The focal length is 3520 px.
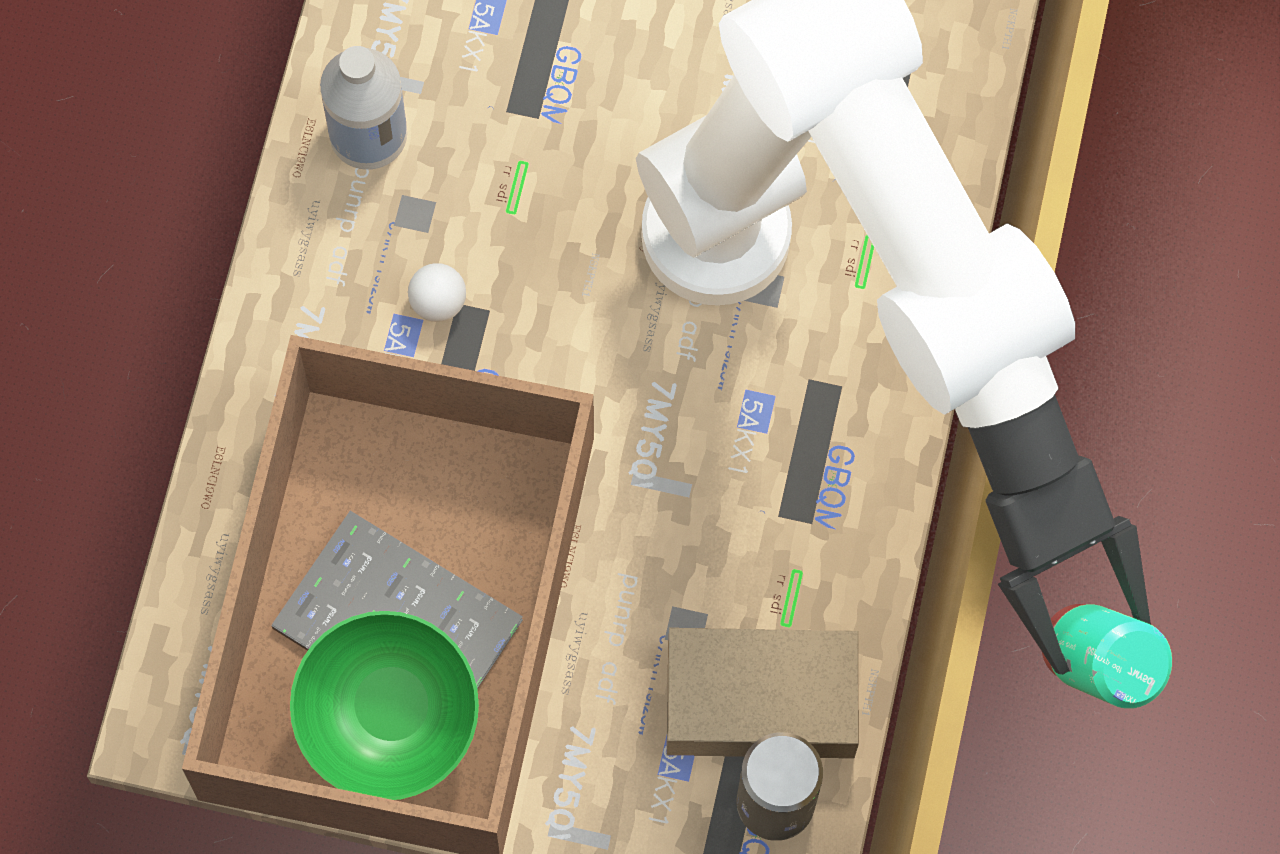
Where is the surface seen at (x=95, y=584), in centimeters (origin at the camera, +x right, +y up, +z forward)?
(-56.8, -16.4, 367.1)

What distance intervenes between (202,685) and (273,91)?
1.043m

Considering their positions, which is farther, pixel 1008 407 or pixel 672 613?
pixel 672 613

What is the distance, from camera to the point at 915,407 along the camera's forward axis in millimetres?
3071

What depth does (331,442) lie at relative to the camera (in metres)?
3.052

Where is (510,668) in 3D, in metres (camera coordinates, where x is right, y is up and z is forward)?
(-0.110, -0.205, 2.990)

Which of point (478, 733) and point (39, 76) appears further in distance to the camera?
point (39, 76)

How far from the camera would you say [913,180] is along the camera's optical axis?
251.2cm

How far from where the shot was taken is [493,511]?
3034mm

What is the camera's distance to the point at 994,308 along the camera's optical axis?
254.2cm

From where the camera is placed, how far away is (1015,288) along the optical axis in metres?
2.547

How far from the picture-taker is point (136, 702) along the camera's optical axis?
2.981 meters

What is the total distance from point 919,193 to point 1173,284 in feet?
4.353

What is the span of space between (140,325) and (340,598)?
2.797 feet

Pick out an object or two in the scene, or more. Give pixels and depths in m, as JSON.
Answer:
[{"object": "jar", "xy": [1111, 655], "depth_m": 2.605}, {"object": "box", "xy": [761, 689], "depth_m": 2.934}]

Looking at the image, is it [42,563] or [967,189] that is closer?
[967,189]

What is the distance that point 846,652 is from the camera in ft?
9.660

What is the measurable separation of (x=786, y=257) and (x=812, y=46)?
0.658 meters
